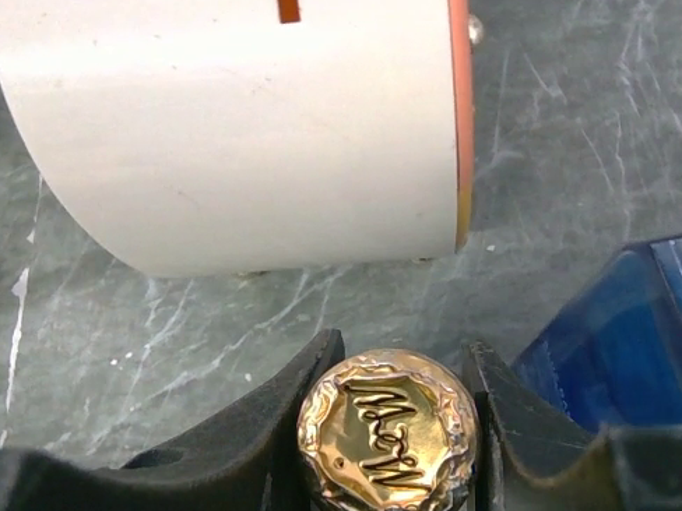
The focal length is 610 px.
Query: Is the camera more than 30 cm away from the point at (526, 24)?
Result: Yes.
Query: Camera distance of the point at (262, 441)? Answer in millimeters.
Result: About 83 mm.
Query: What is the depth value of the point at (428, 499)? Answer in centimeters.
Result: About 8.6 cm.
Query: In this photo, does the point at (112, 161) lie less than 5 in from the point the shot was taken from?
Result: No.
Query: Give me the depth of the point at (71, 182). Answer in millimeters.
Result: About 257 mm.
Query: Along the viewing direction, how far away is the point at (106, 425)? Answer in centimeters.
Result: About 42.5 cm.
